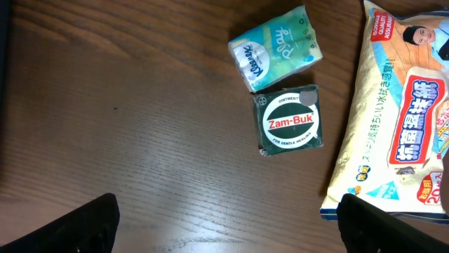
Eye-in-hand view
- Give me the in-plane correction for aiming the gripper at the green packet @ <275, 50>. Report lengths in metres.
- Go 0.044 m right and 0.044 m up.
